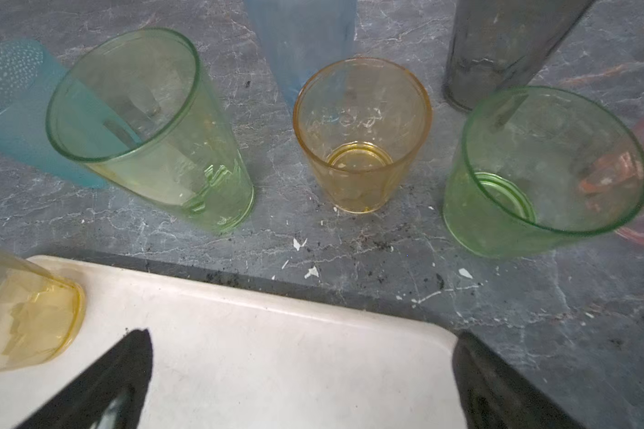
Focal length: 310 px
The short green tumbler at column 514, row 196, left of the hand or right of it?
right
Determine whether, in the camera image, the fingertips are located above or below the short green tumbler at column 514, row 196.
below
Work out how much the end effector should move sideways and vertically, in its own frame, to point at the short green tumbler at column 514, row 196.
right 6.4 inches, down 1.4 inches
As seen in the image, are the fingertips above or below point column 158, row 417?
above
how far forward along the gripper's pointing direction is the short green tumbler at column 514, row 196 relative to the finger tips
about 5.7 inches
